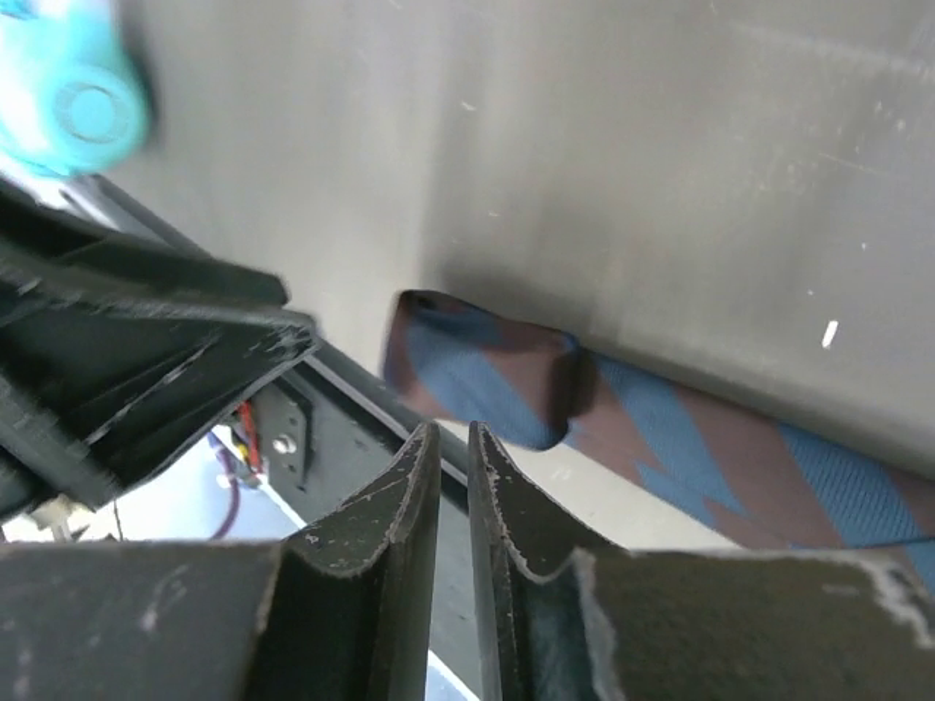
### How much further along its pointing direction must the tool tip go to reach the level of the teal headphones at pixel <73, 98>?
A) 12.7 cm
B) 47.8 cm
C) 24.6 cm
C

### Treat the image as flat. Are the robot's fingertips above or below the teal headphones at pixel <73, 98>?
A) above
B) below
B

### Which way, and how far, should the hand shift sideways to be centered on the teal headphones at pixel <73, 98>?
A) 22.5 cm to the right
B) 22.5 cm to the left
B

